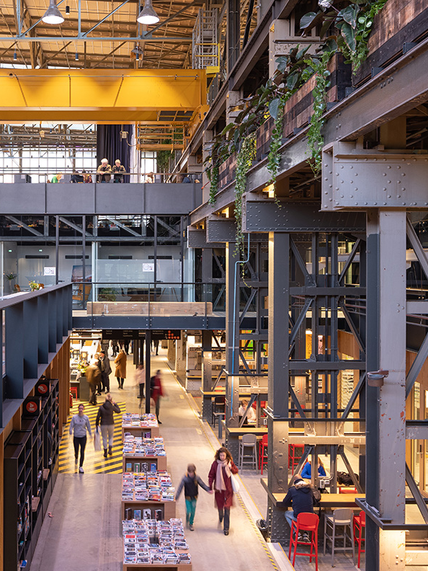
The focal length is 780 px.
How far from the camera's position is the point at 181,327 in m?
24.7

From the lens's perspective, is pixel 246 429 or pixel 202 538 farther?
pixel 246 429

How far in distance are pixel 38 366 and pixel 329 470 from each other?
21.3ft

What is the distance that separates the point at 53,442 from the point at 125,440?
5.35 feet

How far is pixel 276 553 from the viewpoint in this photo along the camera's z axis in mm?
12472

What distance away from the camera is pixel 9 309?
8.10 metres

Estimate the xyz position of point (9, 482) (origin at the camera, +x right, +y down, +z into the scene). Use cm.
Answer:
(-261, 253, 1004)

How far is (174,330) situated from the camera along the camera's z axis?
25.7 metres

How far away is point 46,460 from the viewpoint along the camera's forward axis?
15.3 metres

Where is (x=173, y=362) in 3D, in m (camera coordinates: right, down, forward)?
(-2.04, 3.88, 39.41)

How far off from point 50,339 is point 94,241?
13246mm

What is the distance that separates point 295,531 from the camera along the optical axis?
12.0 meters

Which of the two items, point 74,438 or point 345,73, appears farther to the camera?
point 74,438

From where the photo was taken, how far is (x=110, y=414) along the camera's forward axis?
2049 cm

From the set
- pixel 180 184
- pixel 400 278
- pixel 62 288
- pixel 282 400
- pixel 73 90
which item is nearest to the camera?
pixel 400 278

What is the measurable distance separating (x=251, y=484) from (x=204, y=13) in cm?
1345

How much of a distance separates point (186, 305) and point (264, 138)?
1432cm

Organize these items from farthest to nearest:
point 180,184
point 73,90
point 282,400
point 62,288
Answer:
point 180,184 > point 73,90 > point 62,288 > point 282,400

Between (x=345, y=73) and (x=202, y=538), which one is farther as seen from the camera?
(x=202, y=538)

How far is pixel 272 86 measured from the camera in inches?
389

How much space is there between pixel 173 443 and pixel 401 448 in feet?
46.8

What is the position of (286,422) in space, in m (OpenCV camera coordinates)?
(1.20, 2.27, 12.88)

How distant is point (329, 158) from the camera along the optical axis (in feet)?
23.4
